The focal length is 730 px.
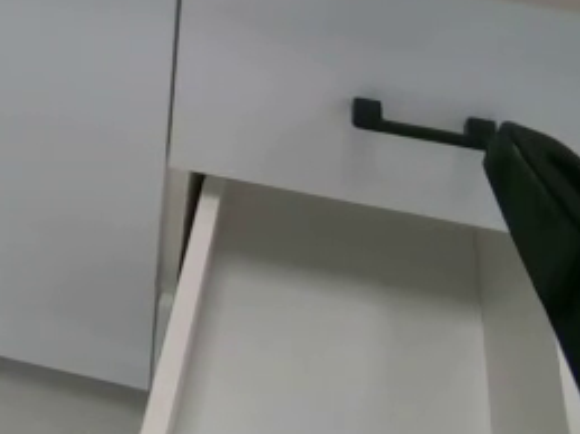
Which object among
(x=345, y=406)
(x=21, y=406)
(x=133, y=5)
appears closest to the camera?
(x=133, y=5)

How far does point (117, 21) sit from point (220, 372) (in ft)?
1.157

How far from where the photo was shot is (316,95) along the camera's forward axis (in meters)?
0.554

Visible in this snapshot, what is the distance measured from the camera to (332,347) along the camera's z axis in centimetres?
75.0

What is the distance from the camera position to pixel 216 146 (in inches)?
23.81

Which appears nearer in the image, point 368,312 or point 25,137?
point 25,137

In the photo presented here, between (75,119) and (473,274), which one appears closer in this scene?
(75,119)

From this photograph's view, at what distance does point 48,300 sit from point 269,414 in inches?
11.55

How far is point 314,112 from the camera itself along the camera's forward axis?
568 mm

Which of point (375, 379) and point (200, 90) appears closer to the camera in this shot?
point (200, 90)

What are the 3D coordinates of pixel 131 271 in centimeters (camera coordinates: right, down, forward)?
(-16.5, 5.7, 74.8)

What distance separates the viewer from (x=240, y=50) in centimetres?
52.9

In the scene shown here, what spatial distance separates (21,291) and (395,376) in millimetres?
415

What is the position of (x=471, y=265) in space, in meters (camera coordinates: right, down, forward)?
(0.191, 0.051, 0.839)

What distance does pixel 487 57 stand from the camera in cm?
51.7

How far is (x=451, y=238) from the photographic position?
2.800 feet

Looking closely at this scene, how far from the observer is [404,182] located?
2.010 ft

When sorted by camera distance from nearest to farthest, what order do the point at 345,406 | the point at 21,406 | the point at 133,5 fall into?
the point at 133,5 < the point at 345,406 < the point at 21,406

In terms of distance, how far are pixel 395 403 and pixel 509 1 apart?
15.72 inches

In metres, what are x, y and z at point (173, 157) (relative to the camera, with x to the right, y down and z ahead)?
(-0.100, -0.051, 0.618)

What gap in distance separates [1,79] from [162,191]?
17.1 cm

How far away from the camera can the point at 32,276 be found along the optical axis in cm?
77.8

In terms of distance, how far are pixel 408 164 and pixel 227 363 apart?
10.47 inches
